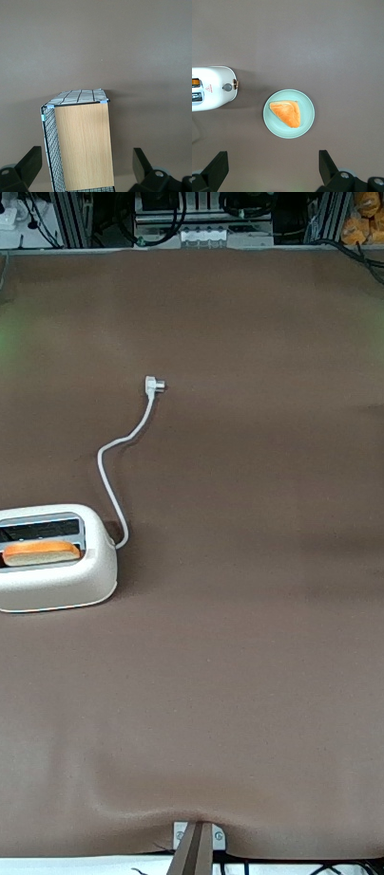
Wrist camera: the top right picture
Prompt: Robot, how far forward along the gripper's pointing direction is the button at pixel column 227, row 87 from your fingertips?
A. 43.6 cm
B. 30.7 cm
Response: B

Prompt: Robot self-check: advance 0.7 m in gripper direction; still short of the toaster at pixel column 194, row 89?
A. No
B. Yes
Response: A

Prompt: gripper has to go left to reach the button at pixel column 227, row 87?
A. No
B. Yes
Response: B

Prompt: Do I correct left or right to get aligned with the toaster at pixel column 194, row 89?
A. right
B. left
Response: B

